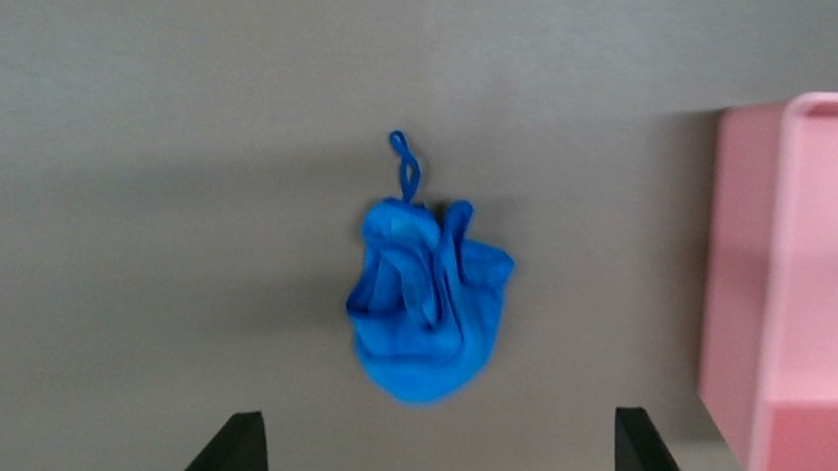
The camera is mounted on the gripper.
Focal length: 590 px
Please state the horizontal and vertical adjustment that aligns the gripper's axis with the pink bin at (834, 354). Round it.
Move the gripper 28 centimetres right and 8 centimetres down.
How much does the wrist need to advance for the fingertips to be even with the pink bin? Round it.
That'd be 26 centimetres.
